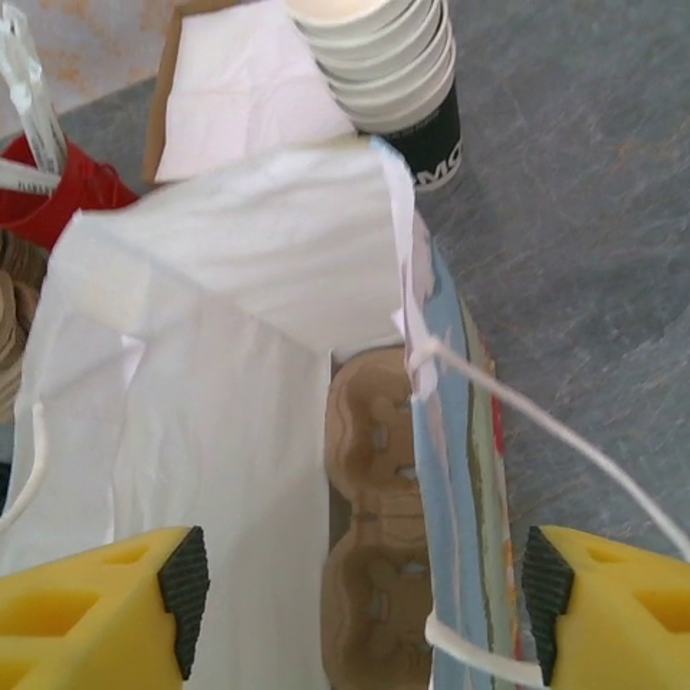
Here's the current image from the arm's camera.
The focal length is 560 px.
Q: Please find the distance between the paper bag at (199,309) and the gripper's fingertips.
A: 0.188 m
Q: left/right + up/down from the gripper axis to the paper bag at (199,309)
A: 0.076 m left, 0.028 m down
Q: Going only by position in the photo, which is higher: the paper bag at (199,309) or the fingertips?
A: the paper bag at (199,309)
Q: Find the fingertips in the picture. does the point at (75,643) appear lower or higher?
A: lower
